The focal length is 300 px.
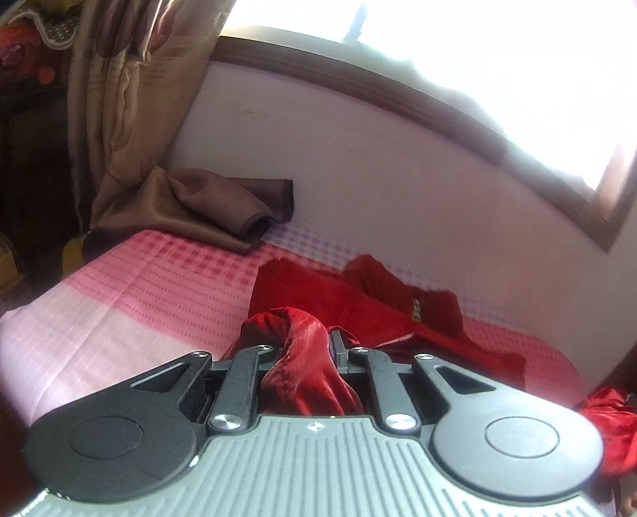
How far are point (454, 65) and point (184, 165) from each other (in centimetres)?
68.9

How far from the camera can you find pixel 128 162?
52.1 centimetres

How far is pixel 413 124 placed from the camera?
1.662ft

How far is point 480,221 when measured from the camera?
566 mm

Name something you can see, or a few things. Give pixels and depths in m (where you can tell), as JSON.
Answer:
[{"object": "pink checked bed sheet", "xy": [131, 286], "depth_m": 0.363}, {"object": "large red velvet garment", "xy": [358, 306]}, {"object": "white wall", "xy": [398, 179], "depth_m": 0.566}, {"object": "bright window", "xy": [477, 59]}, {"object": "brown curtain", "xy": [119, 119], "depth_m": 0.455}]

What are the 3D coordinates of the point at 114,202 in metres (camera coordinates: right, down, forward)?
(-0.459, -0.142, 0.551)

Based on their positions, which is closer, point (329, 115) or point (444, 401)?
point (444, 401)

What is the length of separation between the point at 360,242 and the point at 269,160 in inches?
10.66

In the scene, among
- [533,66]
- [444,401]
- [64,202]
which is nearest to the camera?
[444,401]

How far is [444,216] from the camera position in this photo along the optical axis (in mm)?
580

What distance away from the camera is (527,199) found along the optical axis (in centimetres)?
51.8

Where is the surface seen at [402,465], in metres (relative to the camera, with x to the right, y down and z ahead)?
(0.017, 0.040, 0.047)

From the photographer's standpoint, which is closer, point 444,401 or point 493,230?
point 444,401

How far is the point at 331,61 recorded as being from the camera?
18.95 inches

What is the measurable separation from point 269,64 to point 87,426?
2.146ft

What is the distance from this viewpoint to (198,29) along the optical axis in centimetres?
45.4

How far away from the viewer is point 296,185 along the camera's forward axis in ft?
2.059

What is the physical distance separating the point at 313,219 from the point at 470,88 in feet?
1.541
